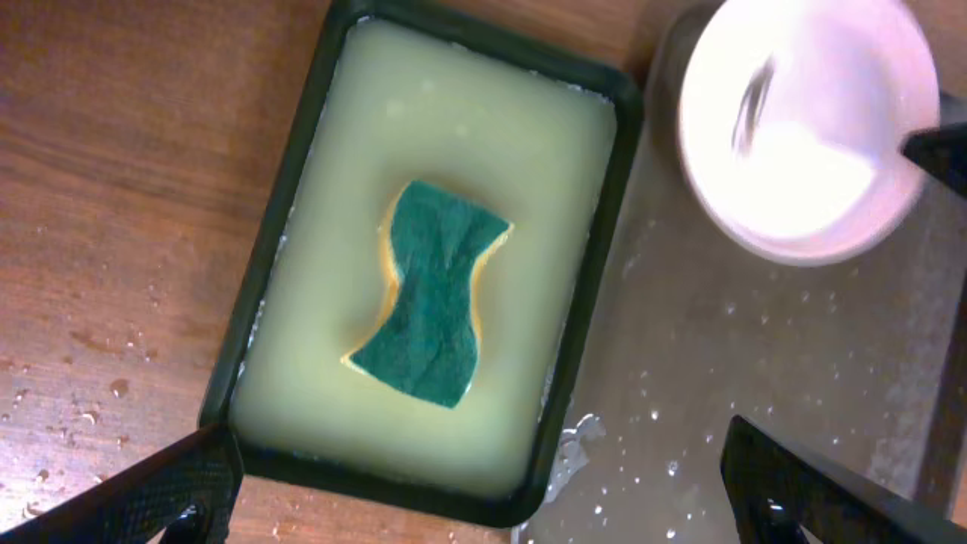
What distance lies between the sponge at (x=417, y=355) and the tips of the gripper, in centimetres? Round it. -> approx. 20 centimetres
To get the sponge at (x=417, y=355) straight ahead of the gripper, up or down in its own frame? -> down
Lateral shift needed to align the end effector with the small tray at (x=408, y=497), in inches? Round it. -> 2 inches left
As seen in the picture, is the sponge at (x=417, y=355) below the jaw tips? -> no
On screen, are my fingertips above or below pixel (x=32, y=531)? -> above
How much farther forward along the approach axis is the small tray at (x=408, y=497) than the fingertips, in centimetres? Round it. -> approx. 14 centimetres
